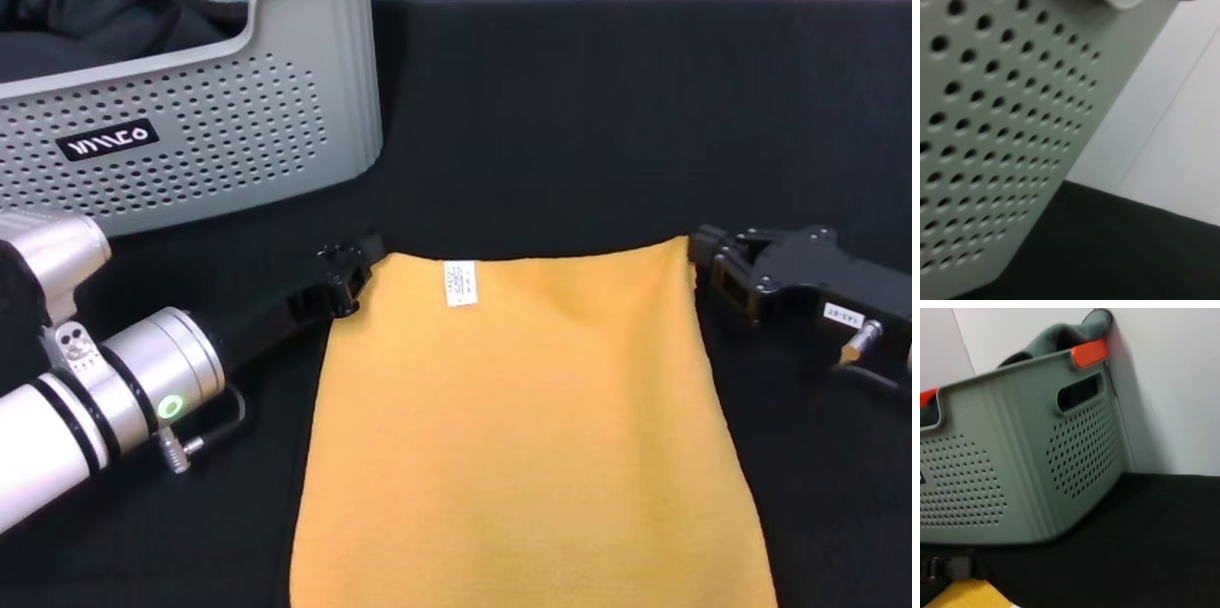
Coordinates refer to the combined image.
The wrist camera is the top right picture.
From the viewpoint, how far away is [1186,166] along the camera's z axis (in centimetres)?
70.7

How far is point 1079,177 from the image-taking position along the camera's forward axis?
0.666 m

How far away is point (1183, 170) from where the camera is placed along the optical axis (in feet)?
2.317

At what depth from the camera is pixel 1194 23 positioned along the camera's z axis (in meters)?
0.595

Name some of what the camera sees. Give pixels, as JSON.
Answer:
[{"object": "storage box", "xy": [969, 156]}]

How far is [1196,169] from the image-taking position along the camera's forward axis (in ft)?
2.343

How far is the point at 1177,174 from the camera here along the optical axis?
705 millimetres

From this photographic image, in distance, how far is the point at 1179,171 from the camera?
27.71 inches
